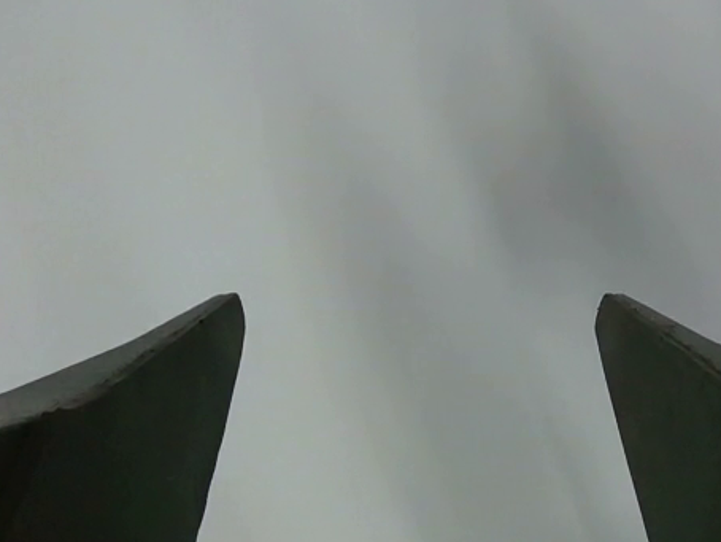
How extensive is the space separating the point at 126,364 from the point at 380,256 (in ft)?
0.78

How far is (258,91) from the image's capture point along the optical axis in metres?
0.35

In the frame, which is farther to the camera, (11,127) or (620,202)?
(11,127)

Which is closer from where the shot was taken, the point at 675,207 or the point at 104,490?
the point at 104,490

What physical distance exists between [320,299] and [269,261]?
3.8 cm

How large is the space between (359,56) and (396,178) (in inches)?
2.62

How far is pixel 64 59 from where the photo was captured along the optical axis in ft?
1.36

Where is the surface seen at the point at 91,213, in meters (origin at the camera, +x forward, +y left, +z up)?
(0.413, 0.171, 0.037)

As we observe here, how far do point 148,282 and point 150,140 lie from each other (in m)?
0.09

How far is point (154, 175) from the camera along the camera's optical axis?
1.270 feet

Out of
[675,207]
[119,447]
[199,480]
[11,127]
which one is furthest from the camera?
[11,127]

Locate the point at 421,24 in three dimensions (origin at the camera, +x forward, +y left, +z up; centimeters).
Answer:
(30.3, -3.0, 12.2)

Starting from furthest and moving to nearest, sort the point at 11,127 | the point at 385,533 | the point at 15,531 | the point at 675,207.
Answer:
1. the point at 11,127
2. the point at 385,533
3. the point at 675,207
4. the point at 15,531

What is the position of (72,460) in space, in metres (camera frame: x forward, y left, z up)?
(0.078, 0.034, -0.023)

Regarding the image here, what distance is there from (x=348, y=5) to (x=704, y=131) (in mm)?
185

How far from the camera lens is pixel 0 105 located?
444mm

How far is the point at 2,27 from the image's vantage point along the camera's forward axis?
1.435 feet

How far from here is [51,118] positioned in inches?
16.63

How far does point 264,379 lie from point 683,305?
22.7cm

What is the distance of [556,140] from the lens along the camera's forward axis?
0.915 ft

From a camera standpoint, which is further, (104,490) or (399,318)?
(399,318)

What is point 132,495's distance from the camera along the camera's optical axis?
9.4 centimetres

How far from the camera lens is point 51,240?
432mm
